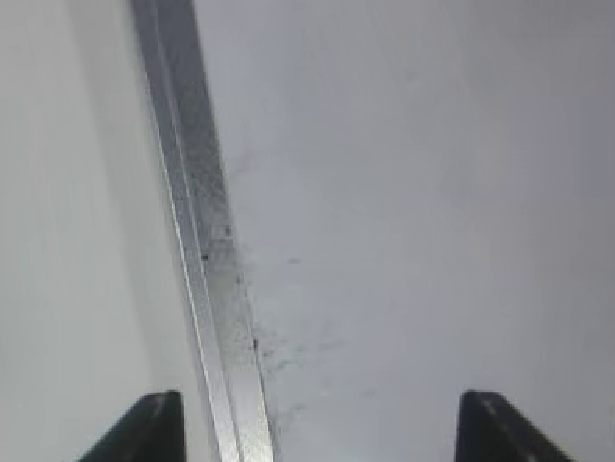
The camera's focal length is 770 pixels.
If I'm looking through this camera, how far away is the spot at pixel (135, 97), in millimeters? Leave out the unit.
204

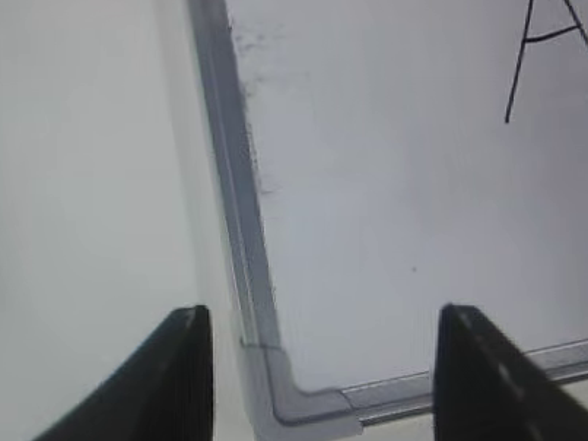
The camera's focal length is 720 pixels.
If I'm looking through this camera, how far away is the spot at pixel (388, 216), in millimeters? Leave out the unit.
333

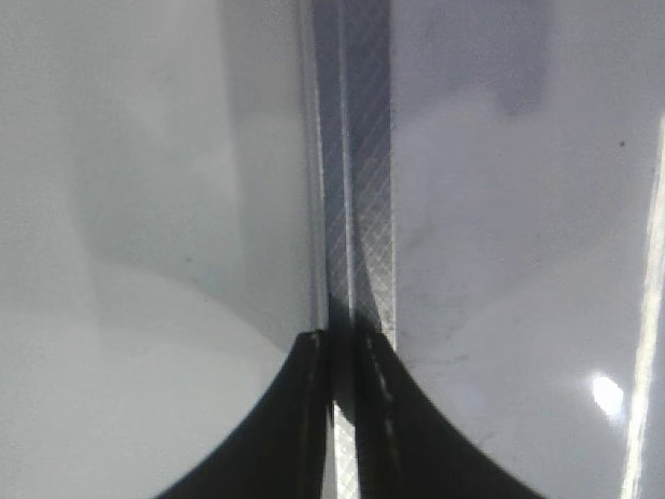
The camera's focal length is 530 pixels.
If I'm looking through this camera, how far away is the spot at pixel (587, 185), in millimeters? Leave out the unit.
116

